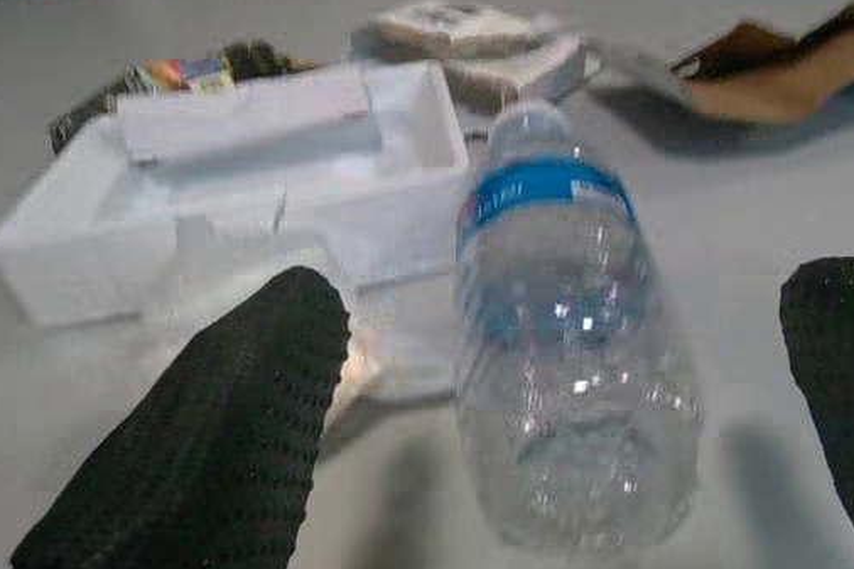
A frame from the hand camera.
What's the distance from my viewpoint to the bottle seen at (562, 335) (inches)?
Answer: 5.3 in, roughly.
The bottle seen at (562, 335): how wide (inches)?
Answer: Probably around 1.8 in.
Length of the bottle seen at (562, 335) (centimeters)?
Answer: 10.7 cm, roughly.
